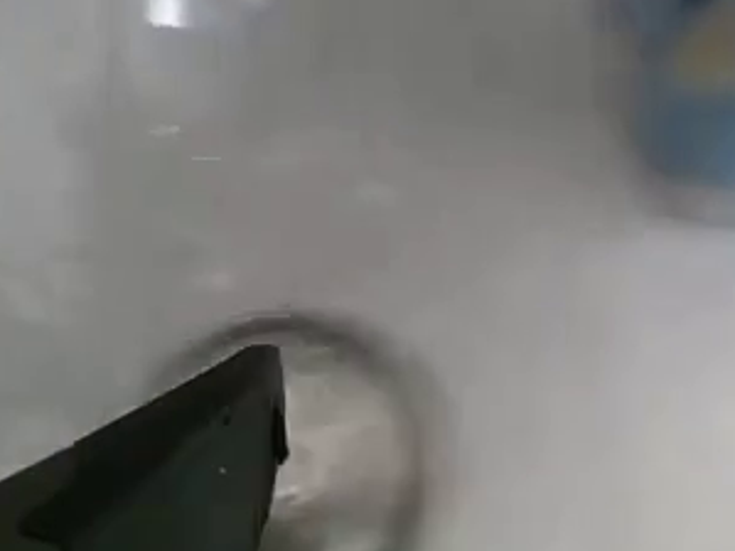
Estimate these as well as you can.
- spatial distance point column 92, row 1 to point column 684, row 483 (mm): 276
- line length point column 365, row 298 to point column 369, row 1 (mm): 129
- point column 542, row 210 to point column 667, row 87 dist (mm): 71
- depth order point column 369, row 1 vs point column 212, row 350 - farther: point column 369, row 1
